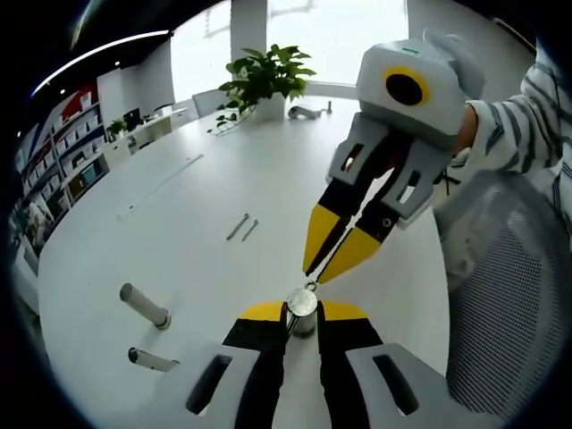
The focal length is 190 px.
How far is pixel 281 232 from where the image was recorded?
0.804 ft

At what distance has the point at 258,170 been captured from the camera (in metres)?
0.377

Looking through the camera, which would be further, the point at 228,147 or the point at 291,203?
the point at 228,147

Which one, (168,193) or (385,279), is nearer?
(385,279)

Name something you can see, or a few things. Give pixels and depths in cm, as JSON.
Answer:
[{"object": "potted plant", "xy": [268, 76], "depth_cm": 61.0}, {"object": "power strip", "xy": [161, 183], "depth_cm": 36.5}]

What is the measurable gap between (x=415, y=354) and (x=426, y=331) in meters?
0.029

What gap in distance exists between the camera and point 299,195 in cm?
30.7

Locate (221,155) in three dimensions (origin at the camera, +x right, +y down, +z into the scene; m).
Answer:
(-0.205, -0.164, 0.452)

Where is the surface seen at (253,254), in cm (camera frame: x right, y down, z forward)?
(-5.4, 4.4, 21.9)

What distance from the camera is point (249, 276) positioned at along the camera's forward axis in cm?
19.6

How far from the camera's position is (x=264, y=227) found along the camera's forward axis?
253 mm

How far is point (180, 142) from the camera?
616 mm

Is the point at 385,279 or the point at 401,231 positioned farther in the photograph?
the point at 401,231

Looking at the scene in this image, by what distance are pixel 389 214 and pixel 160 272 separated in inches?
10.34

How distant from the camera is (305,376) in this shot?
0.386ft

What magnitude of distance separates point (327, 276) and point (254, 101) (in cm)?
73.1

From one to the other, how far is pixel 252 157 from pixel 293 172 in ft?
0.426

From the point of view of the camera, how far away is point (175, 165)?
43.6 cm
